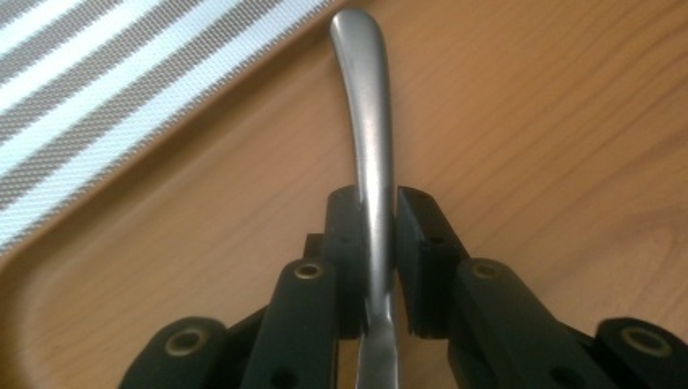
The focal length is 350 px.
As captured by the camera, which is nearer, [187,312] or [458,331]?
[458,331]

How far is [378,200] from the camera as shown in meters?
0.10

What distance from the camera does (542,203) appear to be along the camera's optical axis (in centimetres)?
12.8

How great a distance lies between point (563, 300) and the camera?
0.399ft

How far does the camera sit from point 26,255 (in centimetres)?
11.6

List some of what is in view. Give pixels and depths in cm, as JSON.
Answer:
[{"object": "slim metal utensil handle", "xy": [367, 122], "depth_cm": 9.9}, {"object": "wooden tray", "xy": [528, 162], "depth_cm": 13.1}]

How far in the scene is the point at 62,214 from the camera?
4.63 inches

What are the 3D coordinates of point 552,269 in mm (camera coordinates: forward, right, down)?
(124, 73, 27)

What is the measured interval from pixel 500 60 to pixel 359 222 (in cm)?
10.0

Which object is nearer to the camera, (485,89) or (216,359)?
(216,359)

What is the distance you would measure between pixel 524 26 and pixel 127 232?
172mm

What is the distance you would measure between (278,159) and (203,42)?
61mm

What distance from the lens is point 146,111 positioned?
0.452ft

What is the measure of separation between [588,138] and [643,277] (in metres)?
0.05

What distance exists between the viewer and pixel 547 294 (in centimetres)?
12.2

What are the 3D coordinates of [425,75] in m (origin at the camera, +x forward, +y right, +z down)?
(0.137, 0.032, -0.047)

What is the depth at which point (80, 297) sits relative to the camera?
4.72 inches

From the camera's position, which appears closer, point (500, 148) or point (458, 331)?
point (458, 331)
